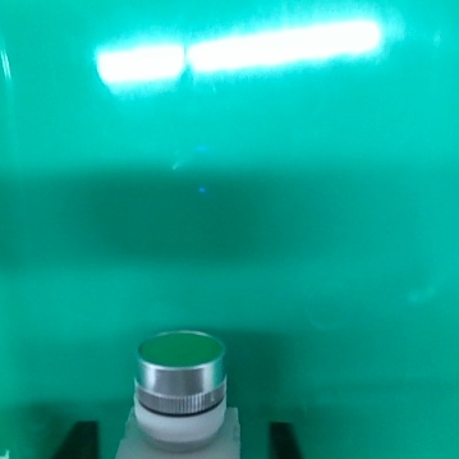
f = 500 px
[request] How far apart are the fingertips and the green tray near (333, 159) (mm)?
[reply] 105 mm
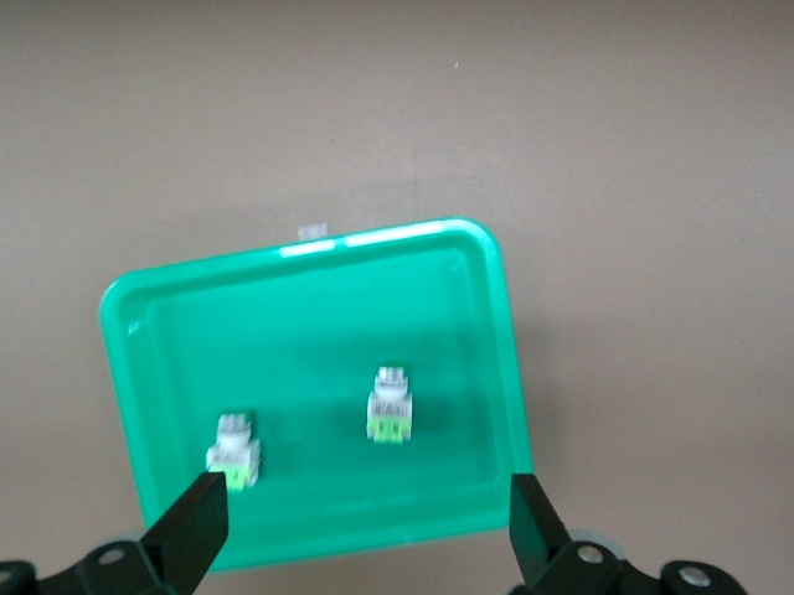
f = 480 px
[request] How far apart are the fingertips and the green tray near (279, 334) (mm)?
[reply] 276 mm
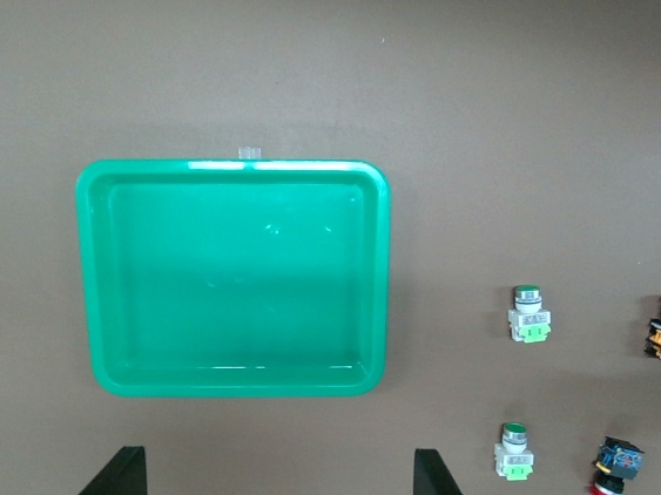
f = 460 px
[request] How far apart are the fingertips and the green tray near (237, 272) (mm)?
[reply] 376 mm
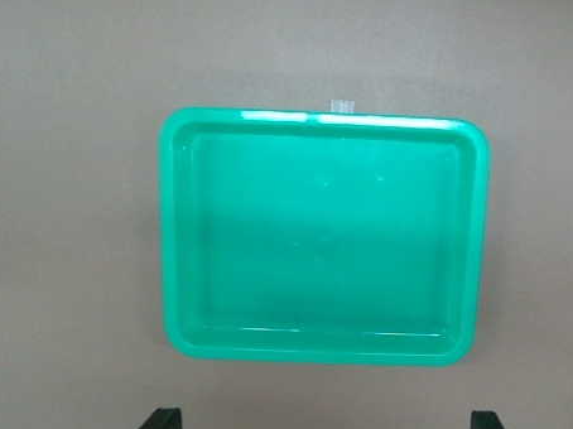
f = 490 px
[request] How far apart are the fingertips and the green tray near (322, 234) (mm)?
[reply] 378 mm
